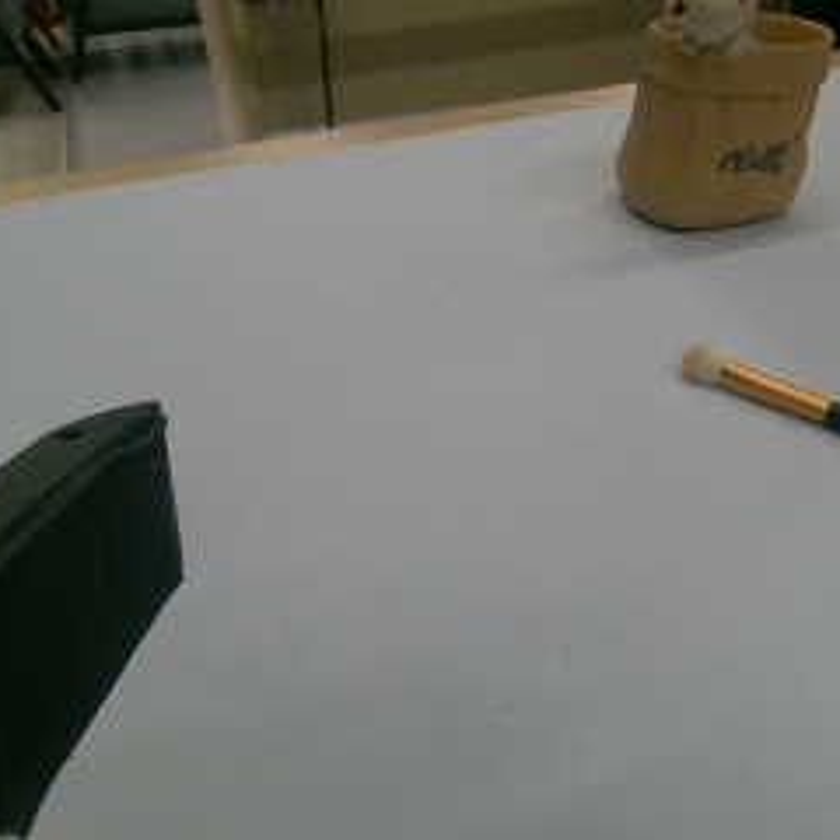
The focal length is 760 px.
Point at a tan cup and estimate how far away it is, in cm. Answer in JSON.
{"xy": [712, 159], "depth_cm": 32.0}
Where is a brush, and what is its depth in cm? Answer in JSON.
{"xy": [712, 372], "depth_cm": 24.8}
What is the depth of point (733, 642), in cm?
17.4
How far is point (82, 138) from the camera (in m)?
2.63
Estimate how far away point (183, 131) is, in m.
2.66
